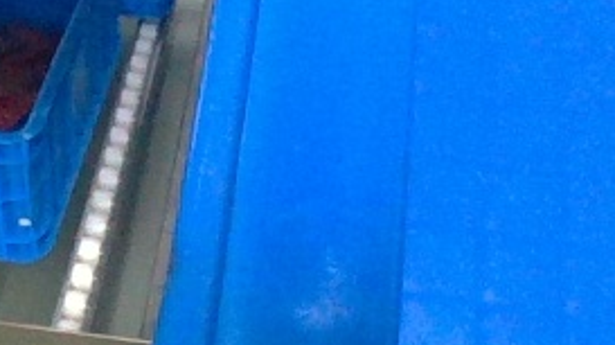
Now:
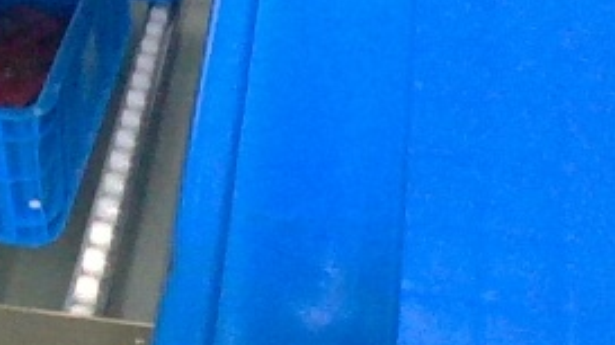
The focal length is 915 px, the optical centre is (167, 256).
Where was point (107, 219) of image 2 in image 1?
[95, 236]
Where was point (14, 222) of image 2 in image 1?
[5, 239]
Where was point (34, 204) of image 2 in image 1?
[24, 222]
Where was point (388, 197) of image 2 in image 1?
moved
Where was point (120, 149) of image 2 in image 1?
[109, 166]
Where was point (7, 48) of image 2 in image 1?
[0, 67]
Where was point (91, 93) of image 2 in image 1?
[80, 112]
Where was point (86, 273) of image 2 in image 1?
[75, 288]
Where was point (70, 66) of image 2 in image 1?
[60, 88]
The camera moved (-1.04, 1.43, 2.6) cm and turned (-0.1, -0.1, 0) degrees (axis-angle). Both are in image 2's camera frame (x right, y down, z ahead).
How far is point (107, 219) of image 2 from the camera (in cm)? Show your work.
In image 1: (95, 236)
Lens distortion: small
Without the rotation = (95, 236) rotated by (0.1, 0.1, 0) degrees = (97, 234)
Disparity in y = 234 - 219 = 15 px
Pixels from centre = 234 - 256 = -22 px
Depth = (focal length · move down - pixels from centre · move ahead) / disparity = (915 · 1.43 - (-22) · 2.6) / 15 = (1308.45 - (-57.2)) / 15 = 1365.65 / 15 = 91.0 cm
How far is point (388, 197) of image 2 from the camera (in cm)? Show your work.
In image 1: it moved, so can't triangulate
Depth by eye ≈ 7.9 cm
